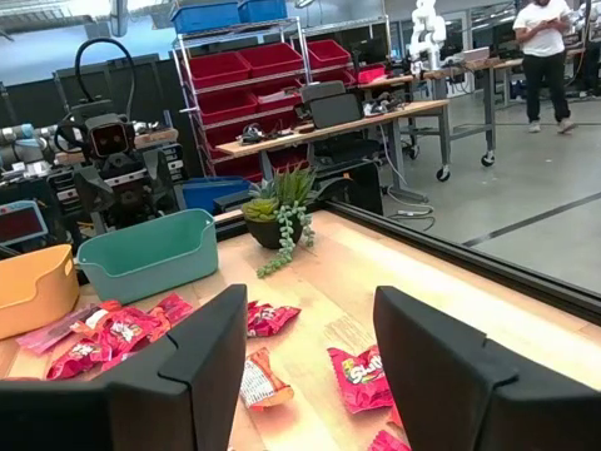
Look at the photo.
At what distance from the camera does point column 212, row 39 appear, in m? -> 3.29 metres.
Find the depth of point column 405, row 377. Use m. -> 0.09 metres.
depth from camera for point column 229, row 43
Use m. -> 3.38 metres.
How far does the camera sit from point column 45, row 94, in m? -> 3.70 metres.
